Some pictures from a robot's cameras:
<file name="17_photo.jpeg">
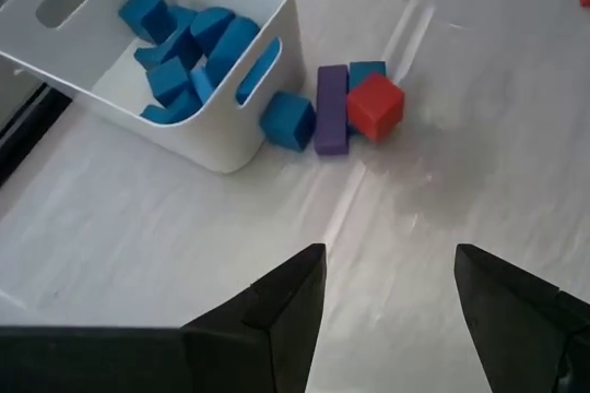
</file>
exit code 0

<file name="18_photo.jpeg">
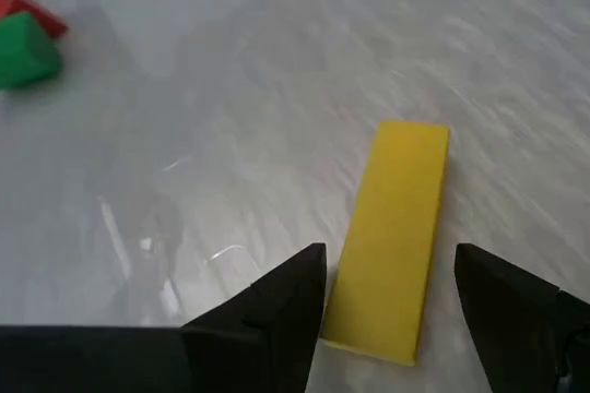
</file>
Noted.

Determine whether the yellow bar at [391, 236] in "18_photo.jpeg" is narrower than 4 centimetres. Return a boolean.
True

